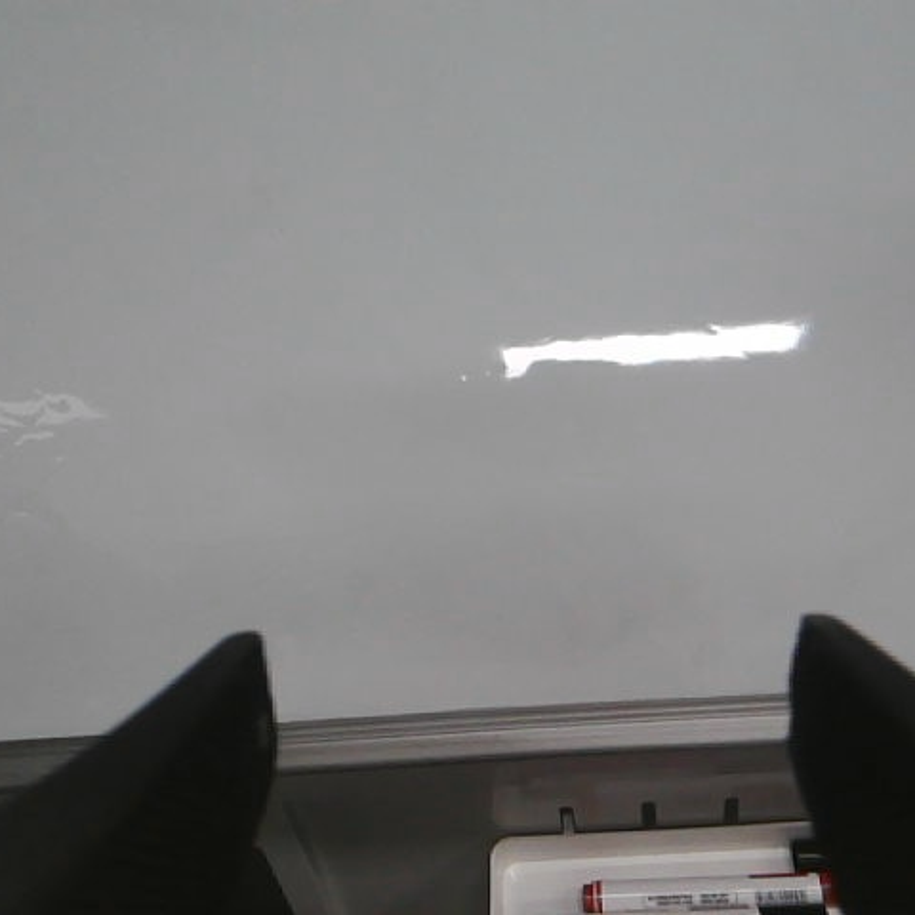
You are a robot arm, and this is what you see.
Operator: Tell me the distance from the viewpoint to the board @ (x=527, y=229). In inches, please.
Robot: It's roughly 13.4 inches from the lens.
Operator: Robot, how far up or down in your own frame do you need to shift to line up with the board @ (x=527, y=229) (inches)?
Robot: Jog 0.9 inches up.
